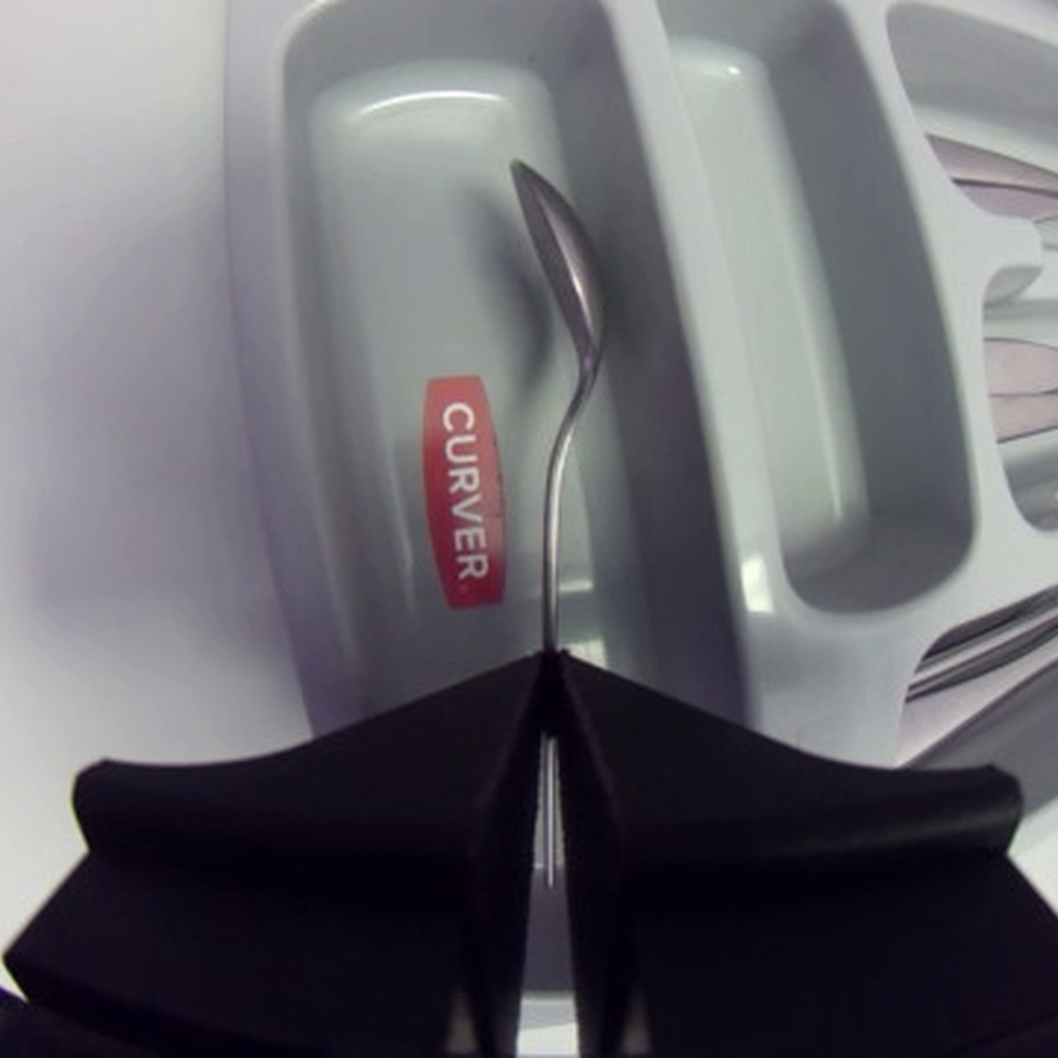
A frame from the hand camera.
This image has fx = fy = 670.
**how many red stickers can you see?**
just one

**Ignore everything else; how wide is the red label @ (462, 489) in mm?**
15 millimetres.

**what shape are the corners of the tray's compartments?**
they're rounded rather than sharp.

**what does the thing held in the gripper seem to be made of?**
shiny metal

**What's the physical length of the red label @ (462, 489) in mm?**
44 millimetres.

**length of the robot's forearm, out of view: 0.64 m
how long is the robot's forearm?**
0.64 m

